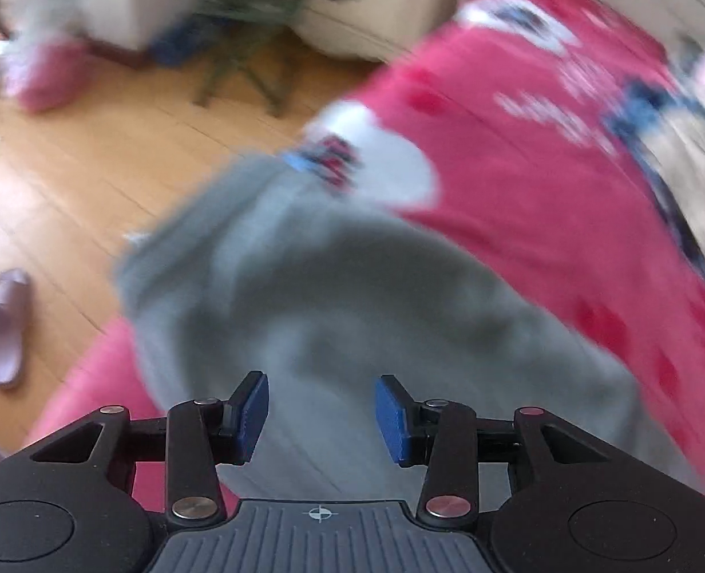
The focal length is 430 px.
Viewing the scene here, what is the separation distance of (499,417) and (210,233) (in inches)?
8.59

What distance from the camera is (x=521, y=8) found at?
2.101 feet

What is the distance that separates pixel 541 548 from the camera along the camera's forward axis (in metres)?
0.050

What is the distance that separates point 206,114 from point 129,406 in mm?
949

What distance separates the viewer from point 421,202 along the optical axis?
354 millimetres

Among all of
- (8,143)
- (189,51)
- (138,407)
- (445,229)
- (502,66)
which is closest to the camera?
(138,407)

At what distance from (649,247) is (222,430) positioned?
1.642 ft

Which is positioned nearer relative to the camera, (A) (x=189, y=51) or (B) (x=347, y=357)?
(B) (x=347, y=357)

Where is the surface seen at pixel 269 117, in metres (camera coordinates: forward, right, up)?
(1.026, -0.206, 0.431)

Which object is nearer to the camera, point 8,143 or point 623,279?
point 623,279

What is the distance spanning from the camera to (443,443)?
82mm

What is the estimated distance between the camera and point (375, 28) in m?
0.975

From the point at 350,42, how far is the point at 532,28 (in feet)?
1.929

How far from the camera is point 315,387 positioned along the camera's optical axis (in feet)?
0.816

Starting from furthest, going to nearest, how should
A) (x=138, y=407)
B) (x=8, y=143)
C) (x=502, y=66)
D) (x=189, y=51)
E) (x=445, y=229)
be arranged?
(x=189, y=51) > (x=8, y=143) > (x=502, y=66) > (x=445, y=229) > (x=138, y=407)

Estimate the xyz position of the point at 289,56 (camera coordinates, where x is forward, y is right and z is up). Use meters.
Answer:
(1.135, -0.177, 0.676)

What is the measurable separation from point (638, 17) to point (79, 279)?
147.6 cm

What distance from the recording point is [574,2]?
730 mm

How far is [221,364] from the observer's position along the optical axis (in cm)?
23.3

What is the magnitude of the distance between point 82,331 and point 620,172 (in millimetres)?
906

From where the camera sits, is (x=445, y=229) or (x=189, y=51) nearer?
(x=445, y=229)

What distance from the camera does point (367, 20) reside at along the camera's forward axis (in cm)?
96.8

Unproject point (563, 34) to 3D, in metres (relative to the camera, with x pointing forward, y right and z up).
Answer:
(0.627, 0.398, 0.460)
